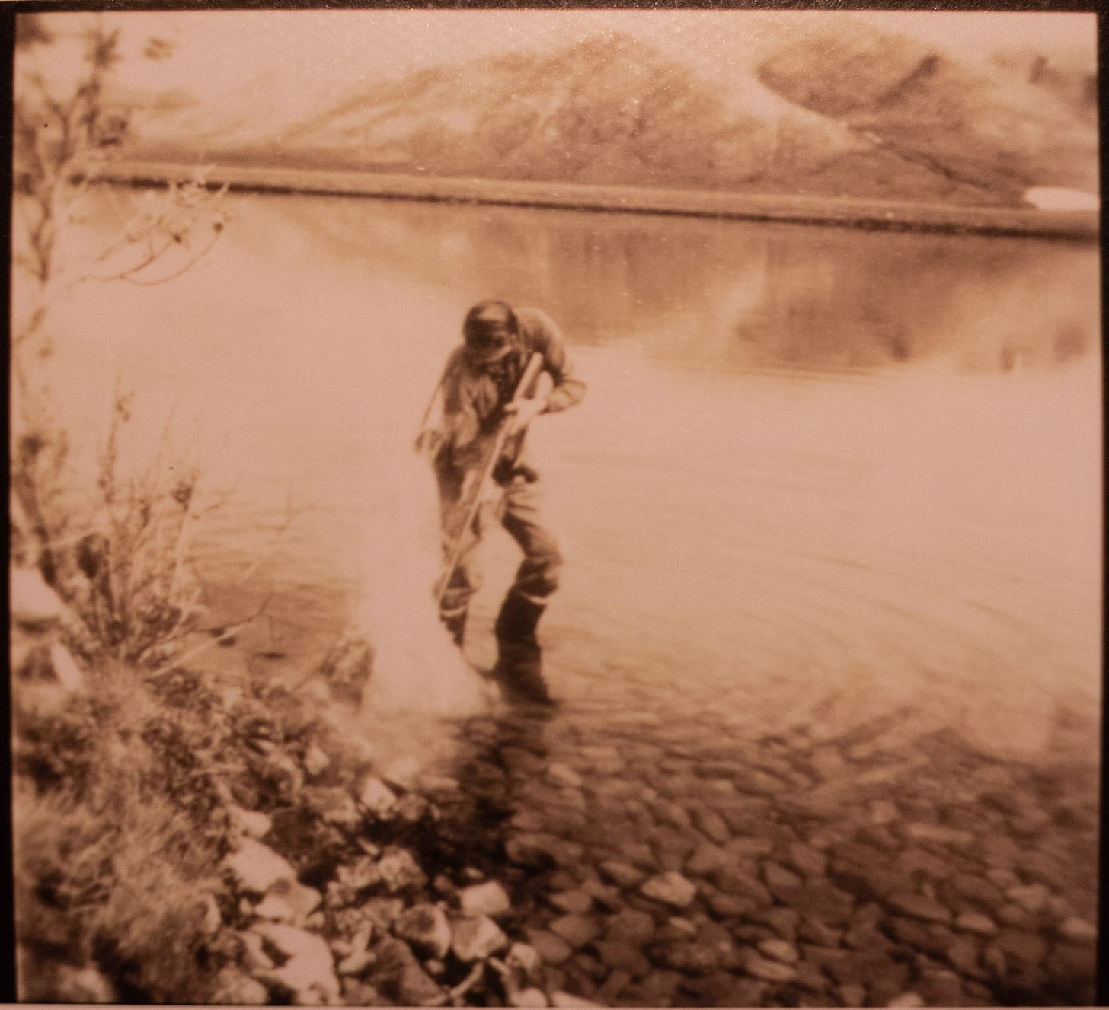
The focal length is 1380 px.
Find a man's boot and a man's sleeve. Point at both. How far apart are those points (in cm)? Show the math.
Man's boot: pixel (520, 651), depth ≈ 431.3 cm
Man's sleeve: pixel (554, 361), depth ≈ 434.8 cm
Gap across the image ≈ 92.1 cm
Depth gap = 434.8 - 431.3 = 3.5 cm
Straight-line distance = √(gap across the image² + depth gap²) = √(92.1² + 3.5²) = 92.2 cm
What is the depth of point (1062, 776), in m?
4.243
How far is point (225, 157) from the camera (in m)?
4.434
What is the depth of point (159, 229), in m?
4.436
